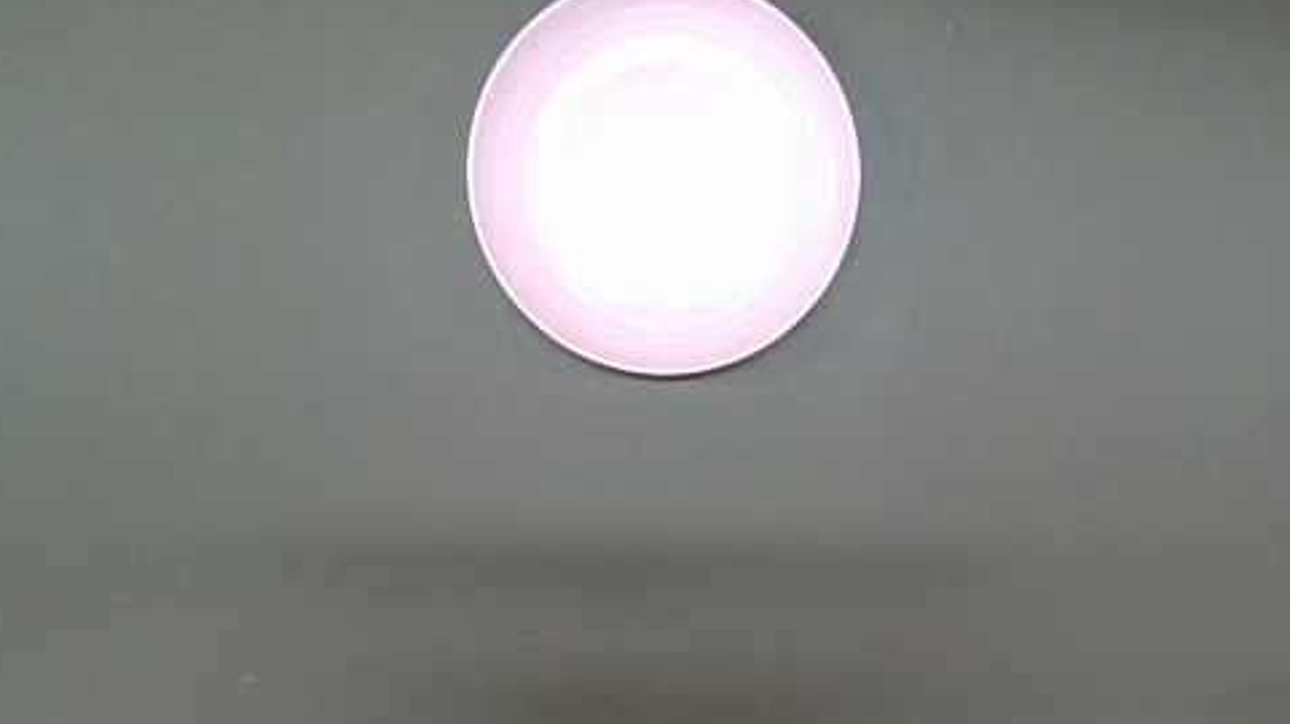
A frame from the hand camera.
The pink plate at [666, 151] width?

I'd put it at 197 mm.

